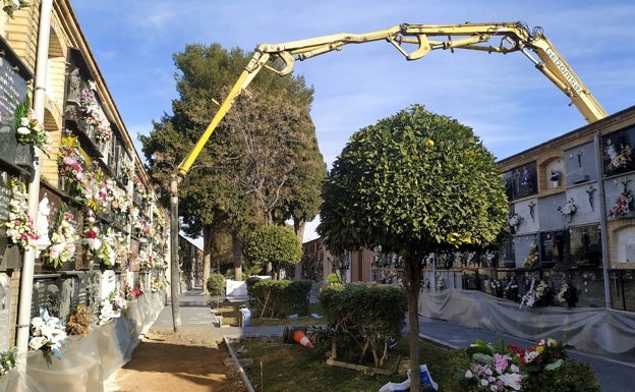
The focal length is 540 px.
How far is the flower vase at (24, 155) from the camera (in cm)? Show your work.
Opposite edges: (25, 144), (25, 168)
True span ≈ 24.8 cm
Span in the image = 168 − 144 = 24 px
Distance = focal length × true span / span in the image = 540 × 24.8 / 24 = 558.0 cm
